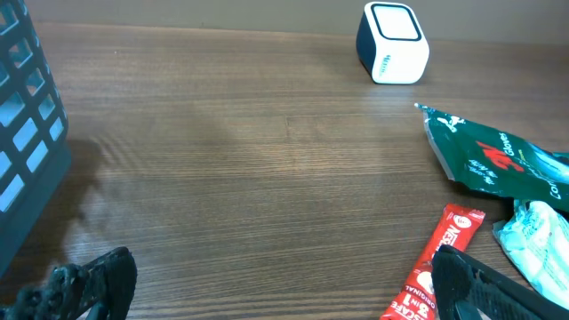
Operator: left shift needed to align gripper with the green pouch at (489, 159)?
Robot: No.
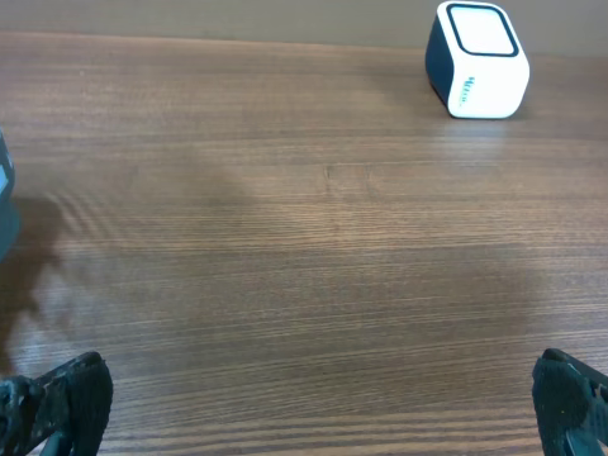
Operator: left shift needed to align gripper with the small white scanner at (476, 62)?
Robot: No.
